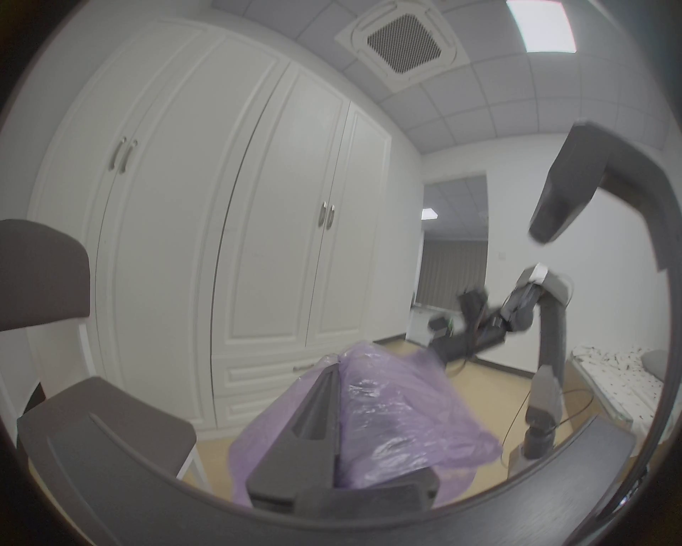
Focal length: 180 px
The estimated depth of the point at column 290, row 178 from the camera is 66.5 centimeters.
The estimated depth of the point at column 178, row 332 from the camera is 45.8 centimeters.
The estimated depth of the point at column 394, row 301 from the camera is 228.4 centimeters.
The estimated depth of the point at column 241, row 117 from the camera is 49.4 centimeters.
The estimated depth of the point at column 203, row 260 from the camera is 50.1 centimeters.
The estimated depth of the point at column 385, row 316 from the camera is 217.9 centimeters.
